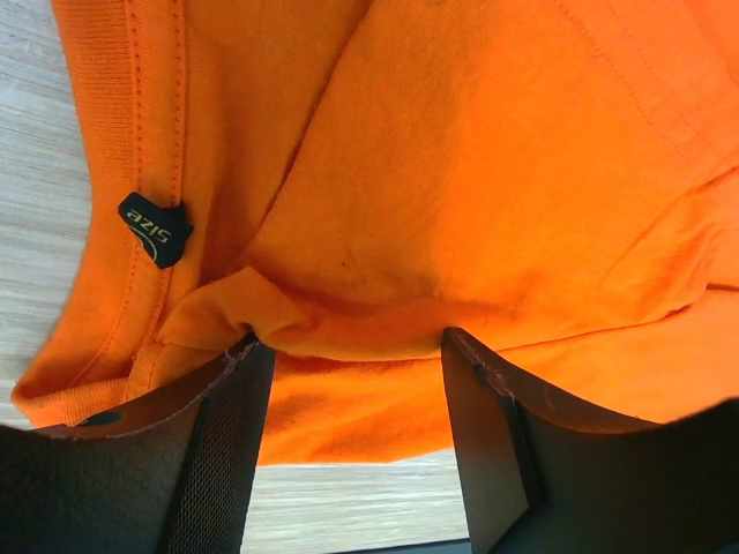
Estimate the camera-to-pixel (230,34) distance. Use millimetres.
93
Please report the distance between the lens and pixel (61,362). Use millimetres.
125
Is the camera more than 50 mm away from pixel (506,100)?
Yes
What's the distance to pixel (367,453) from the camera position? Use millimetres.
186
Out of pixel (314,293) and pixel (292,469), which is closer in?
pixel (314,293)
